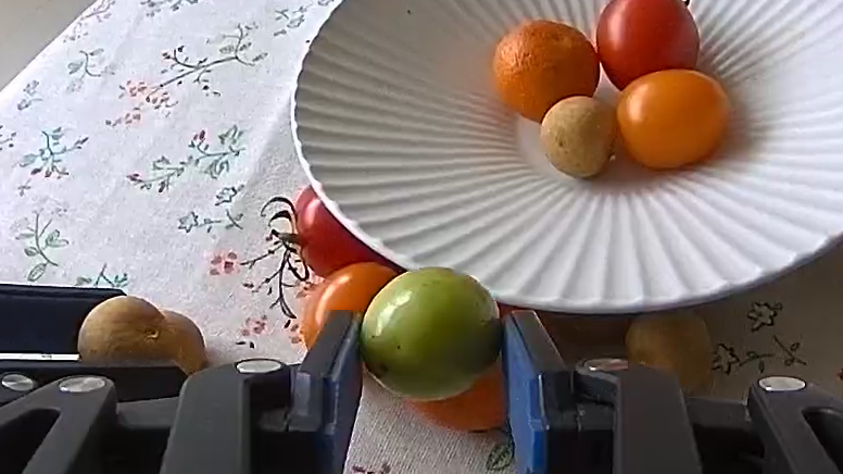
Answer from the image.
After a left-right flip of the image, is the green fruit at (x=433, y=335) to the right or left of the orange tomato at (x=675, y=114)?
right
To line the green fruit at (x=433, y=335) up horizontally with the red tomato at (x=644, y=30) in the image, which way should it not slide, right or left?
left
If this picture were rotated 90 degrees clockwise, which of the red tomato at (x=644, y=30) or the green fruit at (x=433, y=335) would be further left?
the green fruit
